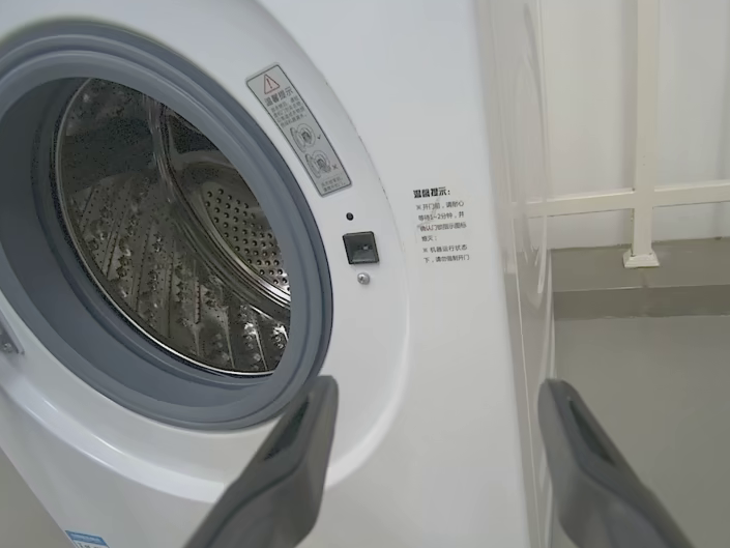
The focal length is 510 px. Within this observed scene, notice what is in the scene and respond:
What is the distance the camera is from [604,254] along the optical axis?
44.33 inches

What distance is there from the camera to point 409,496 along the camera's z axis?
0.408 metres

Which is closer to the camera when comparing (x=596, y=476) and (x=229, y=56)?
(x=596, y=476)

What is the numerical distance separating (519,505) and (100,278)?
473mm

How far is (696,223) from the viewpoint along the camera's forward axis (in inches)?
42.92

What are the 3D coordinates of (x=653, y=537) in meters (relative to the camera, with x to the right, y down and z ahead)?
(0.038, 0.035, 0.061)

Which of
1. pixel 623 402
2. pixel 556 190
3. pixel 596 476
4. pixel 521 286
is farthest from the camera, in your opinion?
pixel 556 190

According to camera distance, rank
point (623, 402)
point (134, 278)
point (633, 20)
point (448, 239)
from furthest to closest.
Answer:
point (633, 20)
point (623, 402)
point (134, 278)
point (448, 239)

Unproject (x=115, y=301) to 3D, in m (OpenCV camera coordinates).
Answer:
(-0.261, 0.031, 0.565)

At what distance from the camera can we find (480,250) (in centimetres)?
29.8

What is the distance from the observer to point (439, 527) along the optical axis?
0.413m

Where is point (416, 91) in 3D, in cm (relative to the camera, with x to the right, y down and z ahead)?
(2.8, -9.6, 27.5)

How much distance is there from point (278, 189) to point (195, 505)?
1.153 ft

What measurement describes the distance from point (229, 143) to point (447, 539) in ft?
1.158

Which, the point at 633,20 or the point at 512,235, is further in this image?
the point at 633,20

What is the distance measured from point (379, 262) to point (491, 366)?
0.102 metres

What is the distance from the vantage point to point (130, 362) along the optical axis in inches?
20.93

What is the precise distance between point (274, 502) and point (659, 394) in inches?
34.83

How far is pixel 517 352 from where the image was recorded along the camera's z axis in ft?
1.098

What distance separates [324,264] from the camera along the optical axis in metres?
0.364

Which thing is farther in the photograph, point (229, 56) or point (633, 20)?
point (633, 20)

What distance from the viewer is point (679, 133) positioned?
965mm

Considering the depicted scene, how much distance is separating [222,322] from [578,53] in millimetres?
814
